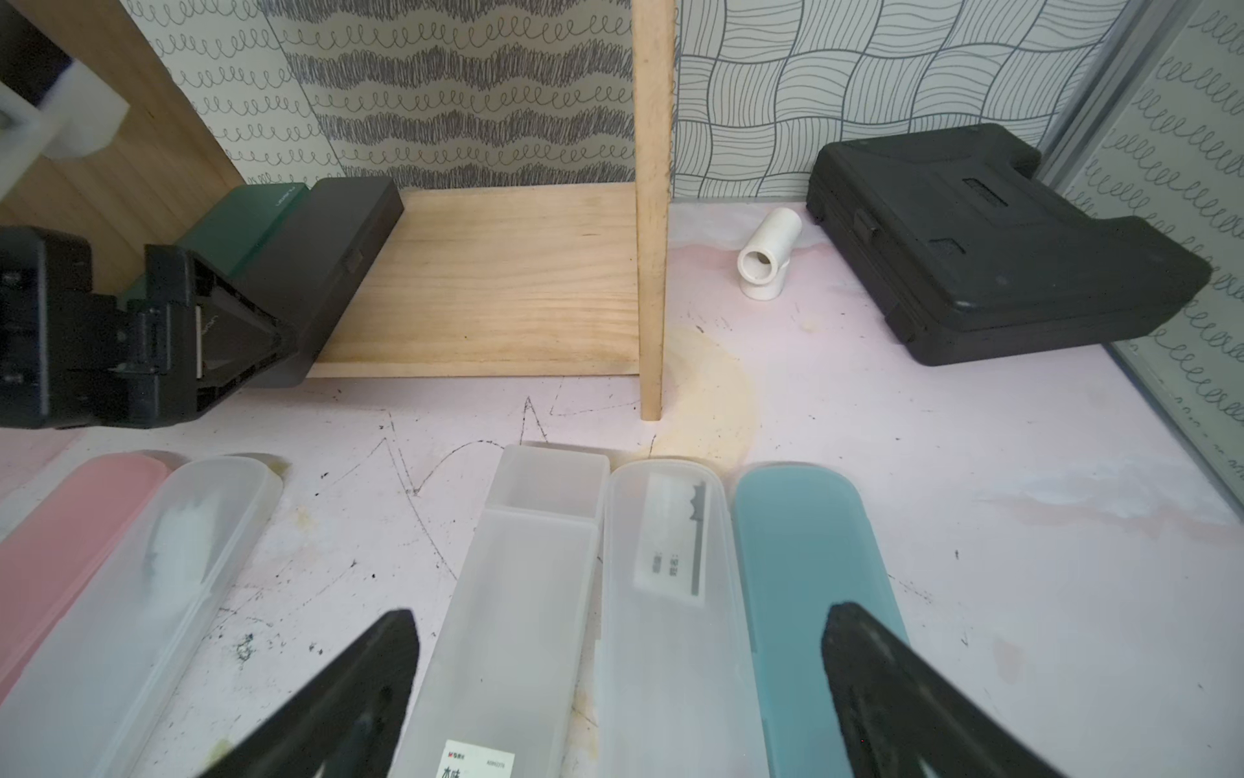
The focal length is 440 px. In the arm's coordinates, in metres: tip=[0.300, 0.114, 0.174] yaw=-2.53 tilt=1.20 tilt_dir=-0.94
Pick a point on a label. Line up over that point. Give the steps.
Label: at (676, 500)
Going straight down, the gripper lands at: (634, 723)
Offset right in the picture ≈ 0.027 m
Offset up in the picture ≈ 0.103 m
Picture right, in the arm's axes = (cos(yaw), sin(yaw)) = (cos(-2.53), sin(-2.53)) = (-0.819, -0.574)
Picture up, in the arm's axes = (-sin(yaw), cos(yaw)) = (0.574, -0.819)
Move = offset right × picture right + offset up × picture up = 0.027 × (-0.819, -0.574) + 0.103 × (0.574, -0.819) = (0.037, -0.100) m
Target = tip + move = (0.300, 0.114) + (0.037, -0.100) = (0.337, 0.014) m
Distance to move = √(0.037² + (-0.100)²) = 0.107 m
Lined up before the move (within 0.02 m)? 0.107 ≥ 0.02, so no
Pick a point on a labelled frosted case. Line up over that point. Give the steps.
Labelled frosted case: at (676, 682)
Going straight down, the gripper lands at: (634, 723)
Offset right in the picture ≈ 0.020 m
Offset up in the picture ≈ 0.015 m
Picture right, in the arm's axes = (cos(yaw), sin(yaw)) = (cos(-2.53), sin(-2.53)) = (-0.819, -0.574)
Picture up, in the arm's axes = (-sin(yaw), cos(yaw)) = (0.574, -0.819)
Move = offset right × picture right + offset up × picture up = 0.020 × (-0.819, -0.574) + 0.015 × (0.574, -0.819) = (-0.008, -0.024) m
Target = tip + move = (0.300, 0.114) + (-0.008, -0.024) = (0.292, 0.090) m
Distance to move = √((-0.008)² + (-0.024)²) = 0.025 m
Lined up before the move (within 0.02 m)? 0.025 ≥ 0.02, so no
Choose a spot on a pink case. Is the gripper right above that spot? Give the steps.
Pink case: at (110, 479)
Going straight down, the gripper lands at: (634, 723)
Offset right in the picture ≈ -0.357 m
Offset up in the picture ≈ 0.126 m
Picture right, in the arm's axes = (cos(yaw), sin(yaw)) = (cos(-2.53), sin(-2.53)) = (-0.819, -0.574)
Picture up, in the arm's axes = (-sin(yaw), cos(yaw)) = (0.574, -0.819)
Move = offset right × picture right + offset up × picture up = -0.357 × (-0.819, -0.574) + 0.126 × (0.574, -0.819) = (0.365, 0.102) m
Target = tip + move = (0.300, 0.114) + (0.365, 0.102) = (0.665, 0.216) m
Distance to move = √(0.365² + 0.102²) = 0.379 m
Lined up (within 0.02 m)? 0.379 ≥ 0.02, so no
